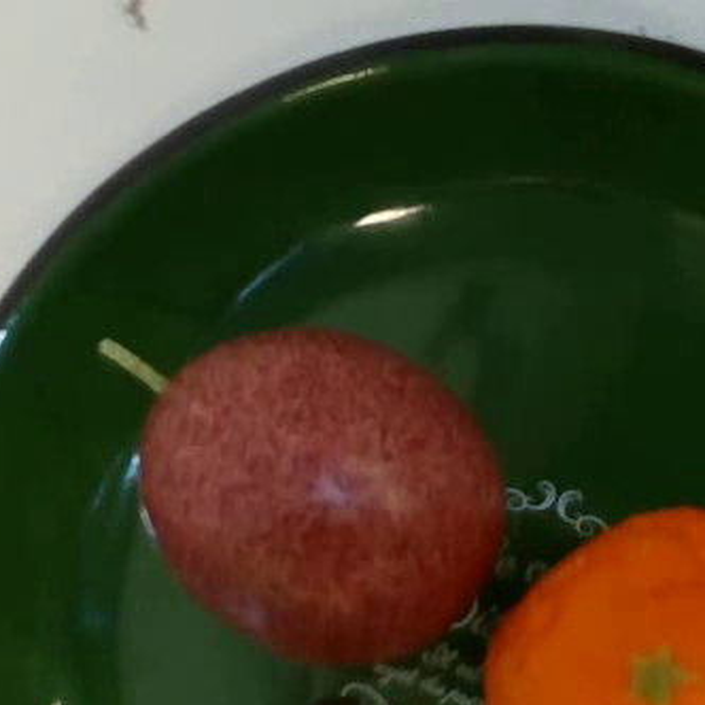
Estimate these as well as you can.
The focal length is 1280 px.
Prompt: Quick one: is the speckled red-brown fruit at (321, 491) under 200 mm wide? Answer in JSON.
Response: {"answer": true}

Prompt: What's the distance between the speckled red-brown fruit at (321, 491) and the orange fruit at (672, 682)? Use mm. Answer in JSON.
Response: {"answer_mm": 63}

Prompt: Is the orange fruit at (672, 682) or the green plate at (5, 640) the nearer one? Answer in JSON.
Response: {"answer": "orange fruit"}

